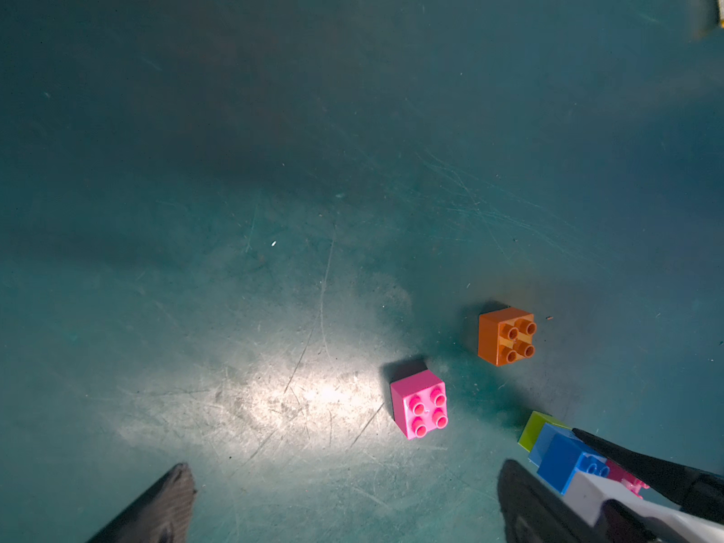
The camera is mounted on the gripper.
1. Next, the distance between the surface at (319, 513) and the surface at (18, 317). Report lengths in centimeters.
20.4 centimeters
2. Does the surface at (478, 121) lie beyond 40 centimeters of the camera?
no
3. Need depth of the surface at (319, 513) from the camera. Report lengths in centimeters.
20.7 centimeters
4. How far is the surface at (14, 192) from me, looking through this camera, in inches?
4.7 inches
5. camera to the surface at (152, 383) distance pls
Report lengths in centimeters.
15.1 centimeters
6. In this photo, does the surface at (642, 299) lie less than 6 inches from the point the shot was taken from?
no
